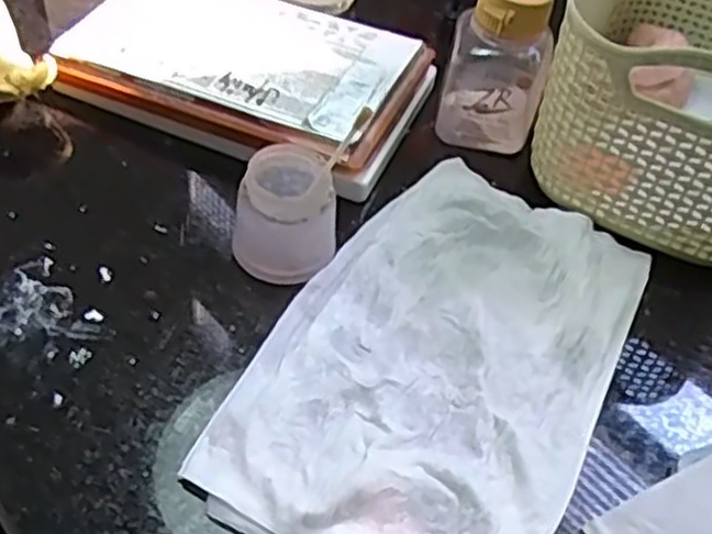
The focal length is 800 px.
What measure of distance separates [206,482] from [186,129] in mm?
163

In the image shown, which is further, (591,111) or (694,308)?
(694,308)

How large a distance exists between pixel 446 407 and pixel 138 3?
0.797 ft

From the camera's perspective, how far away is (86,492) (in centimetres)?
23.9

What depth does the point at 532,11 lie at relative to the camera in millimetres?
328

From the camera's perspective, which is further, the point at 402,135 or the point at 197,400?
the point at 402,135

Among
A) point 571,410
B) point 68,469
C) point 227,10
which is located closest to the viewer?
point 68,469

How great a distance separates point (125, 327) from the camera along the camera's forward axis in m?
0.281

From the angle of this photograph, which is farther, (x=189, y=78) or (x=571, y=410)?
(x=189, y=78)

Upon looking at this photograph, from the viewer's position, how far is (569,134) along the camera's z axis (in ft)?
1.038

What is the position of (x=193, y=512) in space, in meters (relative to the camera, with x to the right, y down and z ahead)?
(-0.049, 0.074, 0.238)

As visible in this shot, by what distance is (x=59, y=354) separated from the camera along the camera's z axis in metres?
0.270

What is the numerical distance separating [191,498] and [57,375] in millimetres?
65

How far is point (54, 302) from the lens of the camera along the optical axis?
284 millimetres

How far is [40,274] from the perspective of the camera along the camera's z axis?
0.291 meters

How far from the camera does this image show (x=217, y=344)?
278 mm

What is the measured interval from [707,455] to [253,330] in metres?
0.158

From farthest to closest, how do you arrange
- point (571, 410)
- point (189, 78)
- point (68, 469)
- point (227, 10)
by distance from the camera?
point (227, 10) > point (189, 78) > point (571, 410) > point (68, 469)

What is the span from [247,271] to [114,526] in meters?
0.108

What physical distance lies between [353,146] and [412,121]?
0.058 metres

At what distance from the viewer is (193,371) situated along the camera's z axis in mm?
271

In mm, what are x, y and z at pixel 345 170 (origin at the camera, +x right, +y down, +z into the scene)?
(-4, -38, 322)

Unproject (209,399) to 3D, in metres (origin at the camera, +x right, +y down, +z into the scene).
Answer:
(-0.049, 0.044, 0.264)
